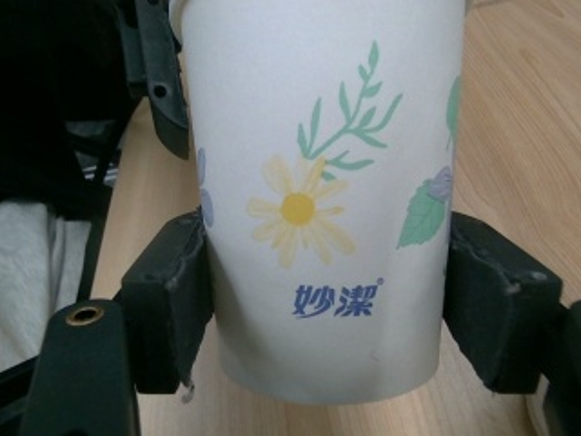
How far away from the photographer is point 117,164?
1.231ft

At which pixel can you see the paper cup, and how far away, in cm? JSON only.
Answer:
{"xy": [318, 182], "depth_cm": 7.1}

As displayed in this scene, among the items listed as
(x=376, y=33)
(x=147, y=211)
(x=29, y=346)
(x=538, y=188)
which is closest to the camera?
(x=376, y=33)

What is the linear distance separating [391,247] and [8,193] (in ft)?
1.042

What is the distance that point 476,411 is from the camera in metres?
0.174

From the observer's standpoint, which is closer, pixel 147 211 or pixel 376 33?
pixel 376 33

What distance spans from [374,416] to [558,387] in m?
0.130

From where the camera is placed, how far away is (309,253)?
2.90 inches

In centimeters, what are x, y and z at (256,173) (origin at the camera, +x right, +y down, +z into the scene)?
(-0.6, -0.8, 7.2)

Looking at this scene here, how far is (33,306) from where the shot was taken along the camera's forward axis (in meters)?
0.232

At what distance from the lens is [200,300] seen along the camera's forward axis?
0.268ft

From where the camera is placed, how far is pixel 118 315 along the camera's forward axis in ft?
0.215

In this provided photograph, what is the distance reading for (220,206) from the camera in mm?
79

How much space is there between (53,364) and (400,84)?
7.0 cm

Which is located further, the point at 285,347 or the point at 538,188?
the point at 538,188

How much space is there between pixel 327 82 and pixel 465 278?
0.159ft

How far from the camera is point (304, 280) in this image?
0.075 m

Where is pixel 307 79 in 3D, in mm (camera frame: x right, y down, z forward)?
(3, -23, 66)
